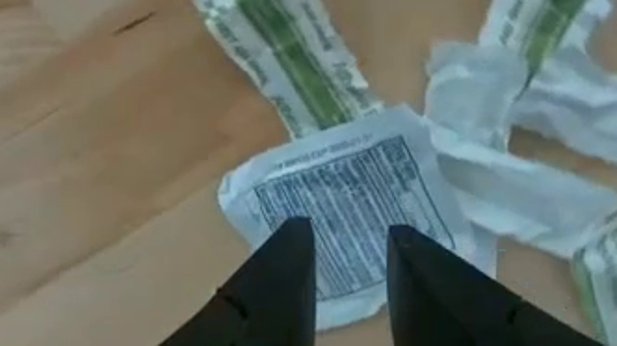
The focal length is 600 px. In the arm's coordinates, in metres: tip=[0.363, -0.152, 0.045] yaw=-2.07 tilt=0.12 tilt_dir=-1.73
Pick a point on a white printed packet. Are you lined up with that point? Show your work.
White printed packet: at (354, 177)
Where the gripper would land: (333, 187)
Gap right in the picture ≈ 0.004 m
Gap up in the picture ≈ 0.002 m
Picture right, in the arm's axes = (cos(yaw), sin(yaw)) = (cos(-2.07), sin(-2.07)) = (-0.479, -0.878)
Picture up, in the arm's axes = (-sin(yaw), cos(yaw)) = (0.878, -0.479)
Move = gap right · picture right + gap up · picture up = 0.004 · (-0.479, -0.878) + 0.002 · (0.878, -0.479) = (0.000, -0.004) m
Goal = tip + move = (0.363, -0.152) + (0.000, -0.004) = (0.363, -0.156) m
Distance to move = √(0.000² + (-0.004)²) = 0.004 m
Lined up (within 0.02 m)? 0.004 < 0.02, so yes
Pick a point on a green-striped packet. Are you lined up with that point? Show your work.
Green-striped packet: at (257, 4)
Where the gripper would land: (333, 187)
Gap right in the picture ≈ -0.017 m
Gap up in the picture ≈ 0.041 m
Picture right, in the arm's axes = (cos(yaw), sin(yaw)) = (cos(-2.07), sin(-2.07)) = (-0.479, -0.878)
Picture up, in the arm's axes = (-sin(yaw), cos(yaw)) = (0.878, -0.479)
Move = gap right · picture right + gap up · picture up = -0.017 · (-0.479, -0.878) + 0.041 · (0.878, -0.479) = (0.044, -0.005) m
Goal = tip + move = (0.363, -0.152) + (0.044, -0.005) = (0.407, -0.157) m
Distance to move = √(0.044² + (-0.005)²) = 0.044 m
Lined up (within 0.02 m)? 0.044 ≥ 0.02, so no
